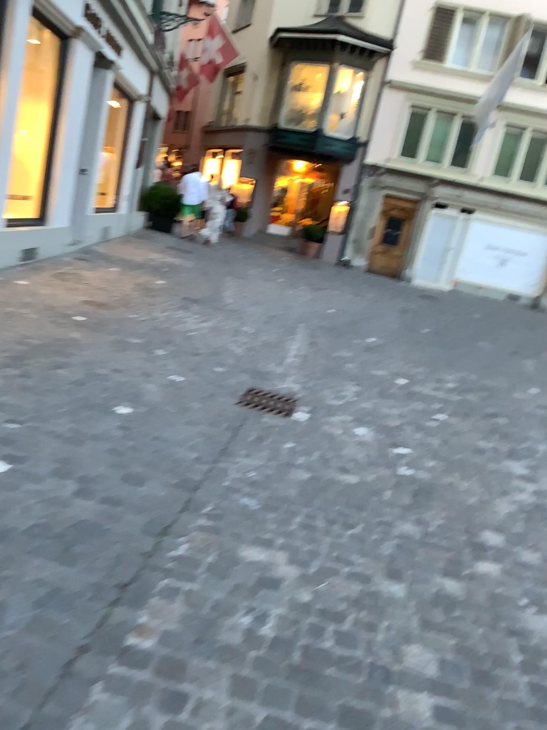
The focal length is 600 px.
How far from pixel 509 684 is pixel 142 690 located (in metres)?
1.08

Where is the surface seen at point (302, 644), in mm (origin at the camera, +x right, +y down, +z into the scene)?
(90, 874, 1836)

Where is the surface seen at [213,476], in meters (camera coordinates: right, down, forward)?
(-0.28, 0.56, 2.85)

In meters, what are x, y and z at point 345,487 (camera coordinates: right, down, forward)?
(0.36, 0.65, 3.00)

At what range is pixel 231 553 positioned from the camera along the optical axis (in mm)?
2256

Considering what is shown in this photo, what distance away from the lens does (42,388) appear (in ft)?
11.0

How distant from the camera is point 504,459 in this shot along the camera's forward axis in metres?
3.73

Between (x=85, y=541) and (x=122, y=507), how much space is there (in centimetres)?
28

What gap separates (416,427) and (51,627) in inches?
116

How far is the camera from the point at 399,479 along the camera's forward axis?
3227 millimetres

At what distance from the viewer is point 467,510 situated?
2.97 meters

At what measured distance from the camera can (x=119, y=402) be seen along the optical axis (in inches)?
135

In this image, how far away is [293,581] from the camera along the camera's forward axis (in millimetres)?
2146

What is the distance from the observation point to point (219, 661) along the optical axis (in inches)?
67.3

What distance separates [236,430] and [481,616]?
1691mm

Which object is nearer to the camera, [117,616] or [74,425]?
[117,616]

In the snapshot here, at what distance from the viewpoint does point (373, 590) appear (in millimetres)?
2184

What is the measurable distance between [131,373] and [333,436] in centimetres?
137

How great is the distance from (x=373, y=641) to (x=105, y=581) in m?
0.88
